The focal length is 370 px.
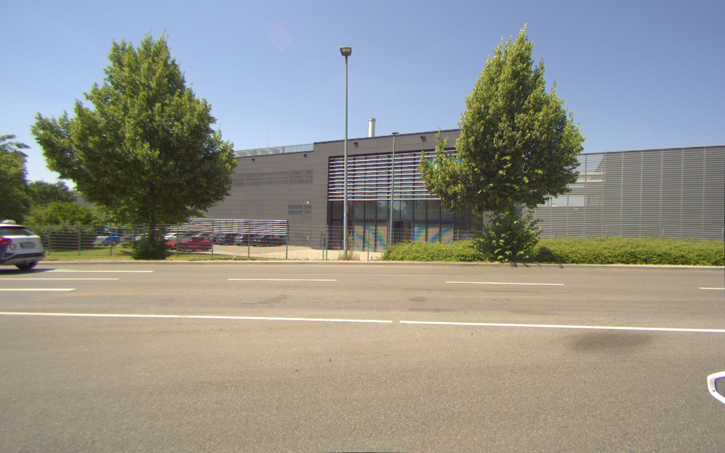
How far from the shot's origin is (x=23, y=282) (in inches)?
347

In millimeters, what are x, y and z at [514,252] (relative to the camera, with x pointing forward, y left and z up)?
(13776, -5513, -825)

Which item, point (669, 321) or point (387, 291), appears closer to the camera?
point (669, 321)

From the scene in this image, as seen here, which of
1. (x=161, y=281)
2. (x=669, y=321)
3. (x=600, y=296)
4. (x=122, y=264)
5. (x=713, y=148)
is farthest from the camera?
(x=713, y=148)

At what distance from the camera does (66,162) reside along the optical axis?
1574cm

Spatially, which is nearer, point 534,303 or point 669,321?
point 669,321

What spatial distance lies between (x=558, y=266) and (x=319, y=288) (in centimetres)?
839

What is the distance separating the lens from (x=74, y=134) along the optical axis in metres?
14.8

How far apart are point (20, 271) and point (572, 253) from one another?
20516mm

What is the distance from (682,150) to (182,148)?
34.3 meters

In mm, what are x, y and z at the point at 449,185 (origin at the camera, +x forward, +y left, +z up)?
(14656, -3343, 1647)

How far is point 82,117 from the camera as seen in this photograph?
14.6 meters

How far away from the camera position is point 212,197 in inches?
754

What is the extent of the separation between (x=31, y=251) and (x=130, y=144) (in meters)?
5.00

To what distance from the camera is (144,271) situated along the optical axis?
35.5 feet

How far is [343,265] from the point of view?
1263cm

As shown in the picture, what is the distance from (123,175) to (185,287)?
10.6 meters

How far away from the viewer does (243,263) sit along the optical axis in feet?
43.0

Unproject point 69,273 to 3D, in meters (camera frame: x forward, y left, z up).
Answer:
(10.28, 8.18, -1.19)

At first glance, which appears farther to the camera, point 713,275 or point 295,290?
point 713,275

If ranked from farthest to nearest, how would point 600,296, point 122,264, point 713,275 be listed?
point 122,264 > point 713,275 > point 600,296

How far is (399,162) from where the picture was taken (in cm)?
3780

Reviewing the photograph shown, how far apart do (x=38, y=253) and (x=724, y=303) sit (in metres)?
18.4
